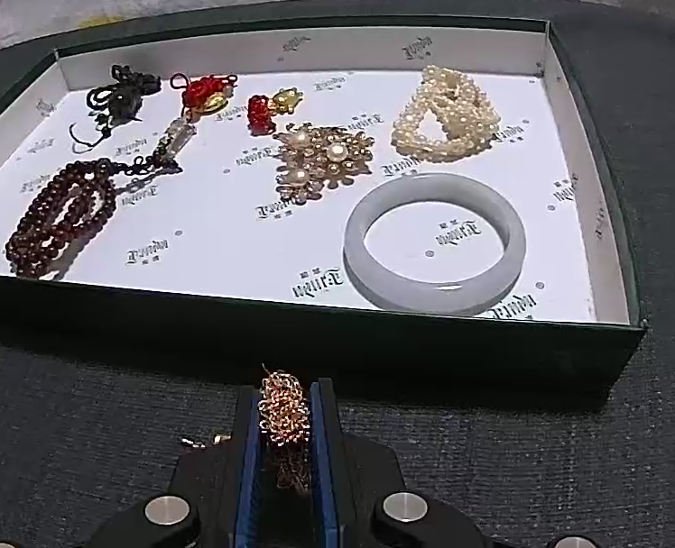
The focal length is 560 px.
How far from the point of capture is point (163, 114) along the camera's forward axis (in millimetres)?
306

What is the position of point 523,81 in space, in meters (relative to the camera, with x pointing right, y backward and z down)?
(0.108, -0.290, -0.108)

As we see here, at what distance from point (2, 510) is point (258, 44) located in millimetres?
280

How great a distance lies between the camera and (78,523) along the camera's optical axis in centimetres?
14.8

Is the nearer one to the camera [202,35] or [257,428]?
[257,428]

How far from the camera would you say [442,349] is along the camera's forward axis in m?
0.16

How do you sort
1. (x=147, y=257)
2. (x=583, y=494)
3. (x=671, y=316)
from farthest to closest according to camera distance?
1. (x=147, y=257)
2. (x=671, y=316)
3. (x=583, y=494)

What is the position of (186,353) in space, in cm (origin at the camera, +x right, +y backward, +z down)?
(-5.2, -18.6, 2.8)

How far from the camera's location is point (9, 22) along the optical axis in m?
0.52

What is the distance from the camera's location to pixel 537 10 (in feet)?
1.26

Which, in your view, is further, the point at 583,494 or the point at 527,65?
the point at 527,65

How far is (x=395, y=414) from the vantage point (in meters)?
0.17

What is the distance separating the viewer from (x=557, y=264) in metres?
0.20

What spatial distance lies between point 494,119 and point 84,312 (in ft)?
0.67

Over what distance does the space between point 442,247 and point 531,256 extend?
1.38 inches

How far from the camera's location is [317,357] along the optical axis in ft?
0.56

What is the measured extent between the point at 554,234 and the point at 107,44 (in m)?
0.30

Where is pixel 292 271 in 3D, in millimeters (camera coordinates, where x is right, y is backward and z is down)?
(-17, -210, -1)

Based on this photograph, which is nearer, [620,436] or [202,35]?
[620,436]

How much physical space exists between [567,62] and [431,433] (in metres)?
0.19

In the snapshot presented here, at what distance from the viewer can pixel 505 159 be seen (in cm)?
24.4

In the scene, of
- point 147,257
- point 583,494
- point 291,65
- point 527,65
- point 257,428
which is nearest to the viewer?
point 257,428

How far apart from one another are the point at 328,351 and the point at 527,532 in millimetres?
81
